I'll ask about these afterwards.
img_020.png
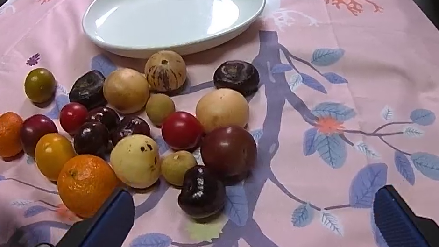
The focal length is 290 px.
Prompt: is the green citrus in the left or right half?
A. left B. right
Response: A

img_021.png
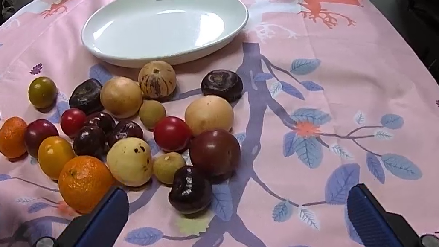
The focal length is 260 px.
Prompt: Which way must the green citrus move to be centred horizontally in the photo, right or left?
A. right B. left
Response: A

